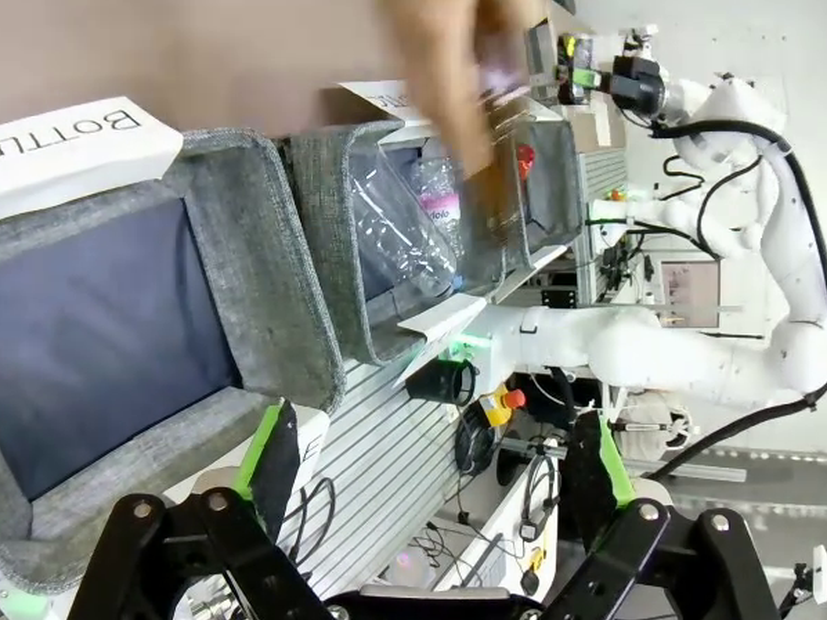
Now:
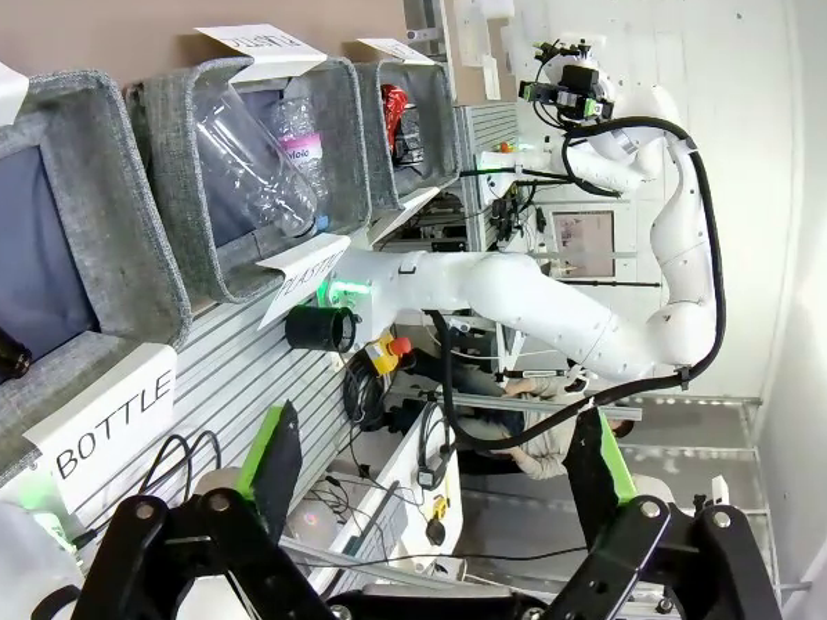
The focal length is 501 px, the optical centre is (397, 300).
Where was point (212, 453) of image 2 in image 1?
[326, 499]
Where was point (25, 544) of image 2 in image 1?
hidden
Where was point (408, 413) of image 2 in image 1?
[515, 464]
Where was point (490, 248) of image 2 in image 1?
[600, 298]
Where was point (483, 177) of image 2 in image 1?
[595, 227]
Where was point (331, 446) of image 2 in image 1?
[438, 495]
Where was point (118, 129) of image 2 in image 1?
[275, 192]
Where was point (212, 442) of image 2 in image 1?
[328, 488]
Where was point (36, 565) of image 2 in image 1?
hidden
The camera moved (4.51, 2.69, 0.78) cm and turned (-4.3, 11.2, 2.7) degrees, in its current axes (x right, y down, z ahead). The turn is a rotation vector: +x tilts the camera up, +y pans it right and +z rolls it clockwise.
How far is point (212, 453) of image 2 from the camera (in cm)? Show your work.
Match in image 1: (326, 499)
Lens distortion: too large to triangulate
Depth by eye ≈ 71.3 cm
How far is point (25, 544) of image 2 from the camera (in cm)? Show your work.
Match in image 1: hidden, so can't triangulate
Depth by eye ≈ 35.1 cm
